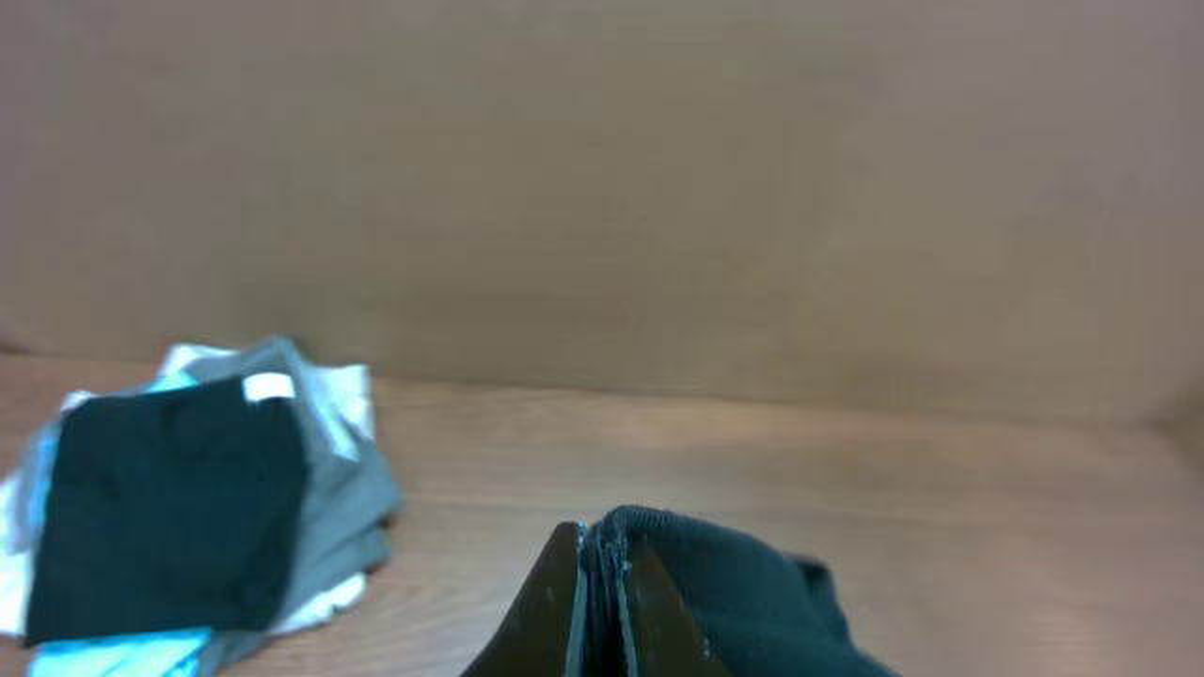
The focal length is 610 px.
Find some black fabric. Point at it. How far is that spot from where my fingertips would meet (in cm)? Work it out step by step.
Where the fingertips would meet: at (598, 556), depth ≈ 9.5 cm
Black fabric: at (181, 472), depth ≈ 49.1 cm
Ahead = object depth - fingertip depth = 49.1 - 9.5 = 39.6 cm
Right of the fingertips ≈ -34.2 cm
Down from the fingertips ≈ 7.4 cm
Total distance = sqrt(ahead^2 + right^2 + down^2) = sqrt(39.6^2 + (-34.2)^2 + 7.4^2) = 52.8 cm
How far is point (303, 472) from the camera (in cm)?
53.6
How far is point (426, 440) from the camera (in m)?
0.687
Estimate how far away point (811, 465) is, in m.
0.753
